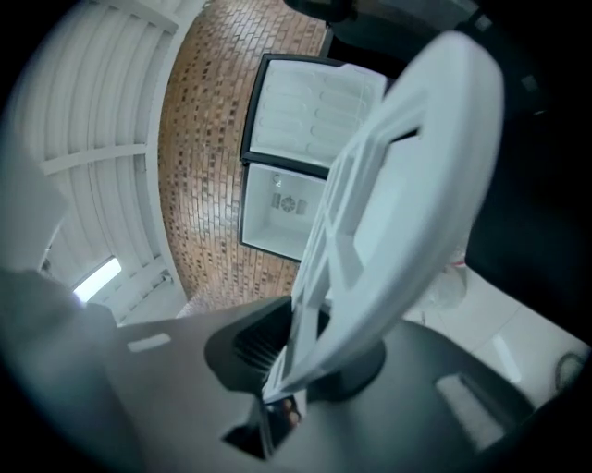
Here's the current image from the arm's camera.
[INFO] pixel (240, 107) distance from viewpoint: 67 centimetres.
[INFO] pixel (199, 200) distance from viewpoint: 101 centimetres.
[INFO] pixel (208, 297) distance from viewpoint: 165 centimetres.
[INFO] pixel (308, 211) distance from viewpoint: 74 centimetres.
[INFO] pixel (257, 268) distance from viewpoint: 121 centimetres.
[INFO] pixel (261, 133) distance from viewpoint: 39 centimetres.
